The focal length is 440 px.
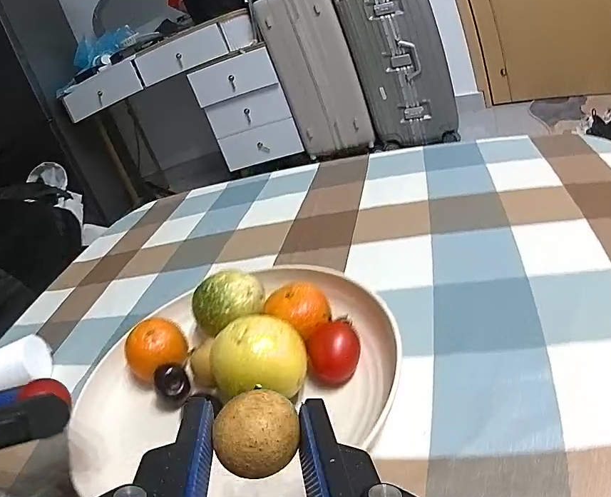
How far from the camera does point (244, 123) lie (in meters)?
1.897

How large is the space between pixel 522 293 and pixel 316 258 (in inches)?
6.78

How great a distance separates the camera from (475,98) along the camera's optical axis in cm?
211.6

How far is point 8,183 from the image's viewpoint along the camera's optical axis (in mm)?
2089

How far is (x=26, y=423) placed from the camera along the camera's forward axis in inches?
5.84

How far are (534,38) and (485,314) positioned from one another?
7.572 feet

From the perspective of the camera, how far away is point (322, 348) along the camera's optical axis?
234 millimetres

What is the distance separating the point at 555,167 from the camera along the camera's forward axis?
1.278 ft

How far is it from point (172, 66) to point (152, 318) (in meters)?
1.785

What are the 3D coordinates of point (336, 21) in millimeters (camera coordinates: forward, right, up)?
(1605, 148, 920)

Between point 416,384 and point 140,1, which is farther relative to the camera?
point 140,1

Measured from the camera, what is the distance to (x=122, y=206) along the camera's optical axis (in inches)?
89.44

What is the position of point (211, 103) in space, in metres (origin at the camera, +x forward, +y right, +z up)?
(1.861, -0.404, 0.656)

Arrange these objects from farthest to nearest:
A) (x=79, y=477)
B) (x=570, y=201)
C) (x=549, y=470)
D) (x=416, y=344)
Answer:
1. (x=570, y=201)
2. (x=416, y=344)
3. (x=79, y=477)
4. (x=549, y=470)

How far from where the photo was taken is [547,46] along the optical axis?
1.905 meters

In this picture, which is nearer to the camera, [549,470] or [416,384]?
[549,470]

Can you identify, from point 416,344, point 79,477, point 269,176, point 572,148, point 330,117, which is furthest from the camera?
point 330,117

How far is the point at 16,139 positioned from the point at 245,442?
8.084 ft

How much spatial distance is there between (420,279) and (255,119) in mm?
1712

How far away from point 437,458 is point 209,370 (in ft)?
0.456

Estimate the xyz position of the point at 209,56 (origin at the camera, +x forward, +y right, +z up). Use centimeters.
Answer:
(174.4, -39.1, 84.3)

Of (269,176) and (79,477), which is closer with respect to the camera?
(79,477)

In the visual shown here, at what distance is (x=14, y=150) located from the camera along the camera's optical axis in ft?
6.493
